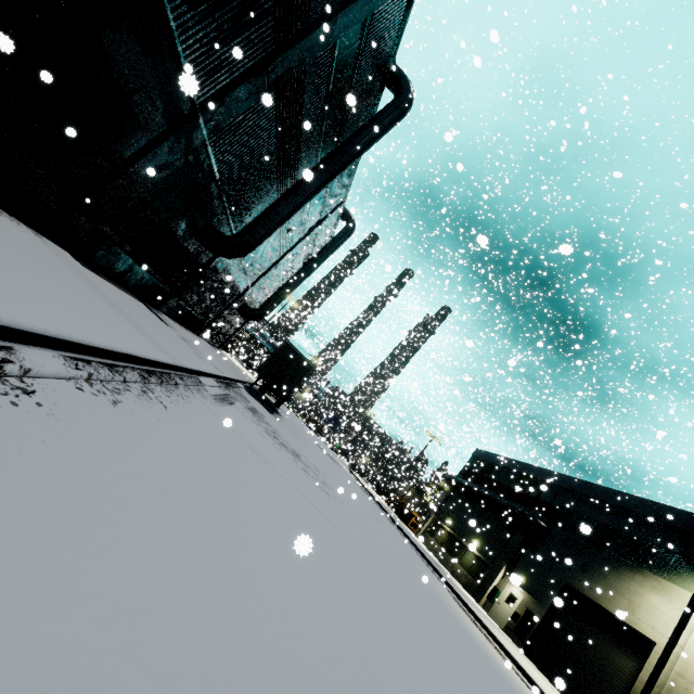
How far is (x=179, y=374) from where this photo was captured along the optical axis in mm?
8453

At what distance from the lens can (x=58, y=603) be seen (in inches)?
66.6

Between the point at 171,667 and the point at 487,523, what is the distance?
31.8 m

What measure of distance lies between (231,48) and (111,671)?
37.9 feet

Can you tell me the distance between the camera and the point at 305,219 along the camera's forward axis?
2342 cm

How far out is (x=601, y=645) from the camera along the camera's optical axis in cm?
1698

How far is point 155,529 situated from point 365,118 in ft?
68.9

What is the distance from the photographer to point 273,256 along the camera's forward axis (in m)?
24.2

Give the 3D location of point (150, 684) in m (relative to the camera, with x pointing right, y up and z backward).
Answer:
(-0.98, -1.68, -1.73)

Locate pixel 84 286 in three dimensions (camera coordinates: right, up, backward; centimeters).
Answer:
(-538, 123, -709)

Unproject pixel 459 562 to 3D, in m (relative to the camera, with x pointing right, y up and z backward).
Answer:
(8.96, -17.17, -27.69)

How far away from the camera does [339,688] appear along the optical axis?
2992 mm

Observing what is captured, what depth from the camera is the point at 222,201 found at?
13367mm

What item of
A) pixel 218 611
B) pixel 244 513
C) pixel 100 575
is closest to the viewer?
pixel 100 575

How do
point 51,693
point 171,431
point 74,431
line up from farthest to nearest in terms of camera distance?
point 171,431 > point 74,431 > point 51,693

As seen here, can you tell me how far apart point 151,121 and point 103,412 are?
809 cm

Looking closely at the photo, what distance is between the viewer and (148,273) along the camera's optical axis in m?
13.5

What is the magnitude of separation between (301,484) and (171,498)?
22.5 ft

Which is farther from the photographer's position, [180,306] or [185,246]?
[180,306]

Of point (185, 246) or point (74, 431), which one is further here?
point (185, 246)

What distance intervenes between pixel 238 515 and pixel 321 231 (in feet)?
90.4

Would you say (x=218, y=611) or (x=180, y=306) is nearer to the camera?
(x=218, y=611)

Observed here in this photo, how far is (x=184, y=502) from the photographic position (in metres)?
3.54
